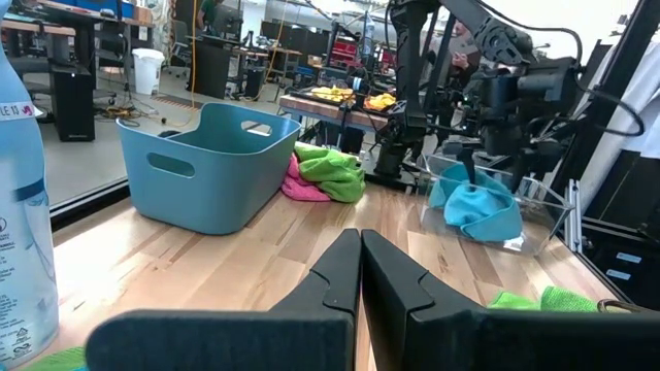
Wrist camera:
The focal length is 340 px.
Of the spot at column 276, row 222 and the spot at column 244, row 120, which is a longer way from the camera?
The spot at column 244, row 120.
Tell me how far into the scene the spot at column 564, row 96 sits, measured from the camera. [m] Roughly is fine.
Around 0.48 m.
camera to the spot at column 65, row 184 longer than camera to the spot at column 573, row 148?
Yep.
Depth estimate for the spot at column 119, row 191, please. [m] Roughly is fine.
Around 0.46 m.
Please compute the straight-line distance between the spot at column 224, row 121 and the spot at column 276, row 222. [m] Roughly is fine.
Around 0.25 m.
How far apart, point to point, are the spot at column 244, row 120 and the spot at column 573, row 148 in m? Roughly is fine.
Around 0.66 m.
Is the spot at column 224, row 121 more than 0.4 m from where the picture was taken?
Yep.
